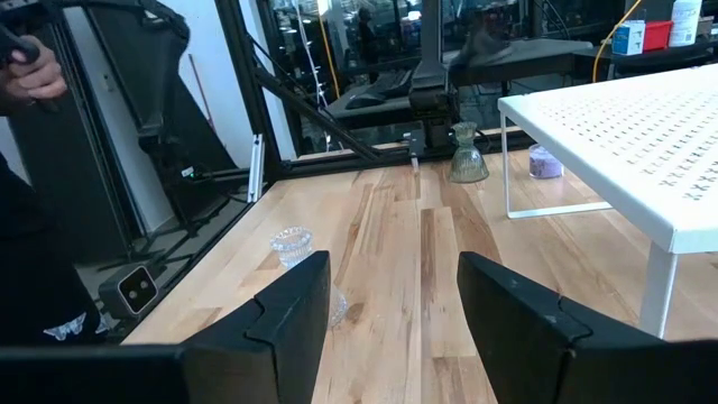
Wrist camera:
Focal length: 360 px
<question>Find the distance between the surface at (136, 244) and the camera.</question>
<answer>290.7 cm.</answer>
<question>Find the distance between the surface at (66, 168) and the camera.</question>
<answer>251.6 cm.</answer>
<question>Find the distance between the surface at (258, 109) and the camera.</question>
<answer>76.6 cm.</answer>
